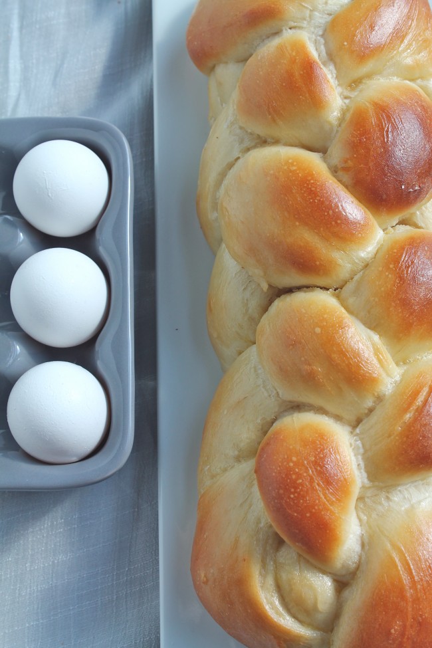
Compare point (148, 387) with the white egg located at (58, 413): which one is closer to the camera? white egg located at (58, 413)
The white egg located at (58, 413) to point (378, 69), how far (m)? 0.197
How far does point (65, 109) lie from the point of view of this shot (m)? 0.477
